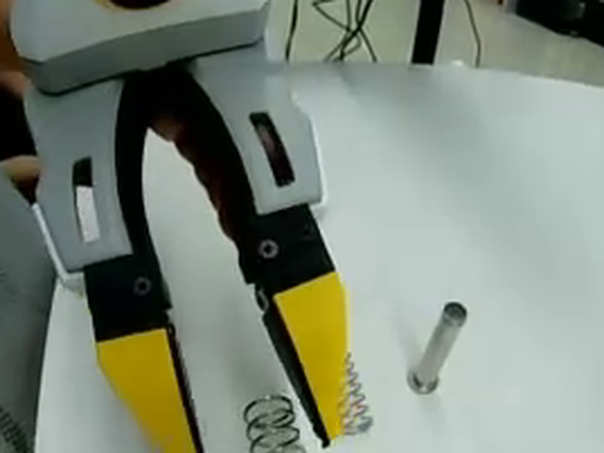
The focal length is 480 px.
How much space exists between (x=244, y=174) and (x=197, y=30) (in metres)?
0.046

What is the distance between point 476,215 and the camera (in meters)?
0.349

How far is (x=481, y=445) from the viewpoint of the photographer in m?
0.206

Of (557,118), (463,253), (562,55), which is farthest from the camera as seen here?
(562,55)

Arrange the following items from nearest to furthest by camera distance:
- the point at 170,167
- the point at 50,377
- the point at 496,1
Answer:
the point at 50,377, the point at 170,167, the point at 496,1

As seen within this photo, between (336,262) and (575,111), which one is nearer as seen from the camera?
(336,262)

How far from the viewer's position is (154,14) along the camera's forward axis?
11.5 cm

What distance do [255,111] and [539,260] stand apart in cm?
25.7

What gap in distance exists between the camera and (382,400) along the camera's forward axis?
0.737 ft

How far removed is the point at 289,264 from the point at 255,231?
0.54 inches

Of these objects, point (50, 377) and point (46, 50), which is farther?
point (50, 377)

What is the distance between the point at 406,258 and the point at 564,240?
0.466ft

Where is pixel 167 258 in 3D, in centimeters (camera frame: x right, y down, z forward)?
(-8.5, 1.8, 29.6)

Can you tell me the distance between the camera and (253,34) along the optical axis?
14.0cm

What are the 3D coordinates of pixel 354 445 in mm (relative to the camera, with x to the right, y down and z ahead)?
(26, 100, 205)

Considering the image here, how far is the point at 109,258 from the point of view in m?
0.126

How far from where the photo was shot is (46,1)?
0.318 ft

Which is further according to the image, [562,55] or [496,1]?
[496,1]

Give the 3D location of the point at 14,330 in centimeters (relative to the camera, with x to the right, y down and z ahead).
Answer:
(-18.3, 5.9, 26.0)

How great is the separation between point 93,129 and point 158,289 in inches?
2.10

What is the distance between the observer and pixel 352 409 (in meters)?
0.216

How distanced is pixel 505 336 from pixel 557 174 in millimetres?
229

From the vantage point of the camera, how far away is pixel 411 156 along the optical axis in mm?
405
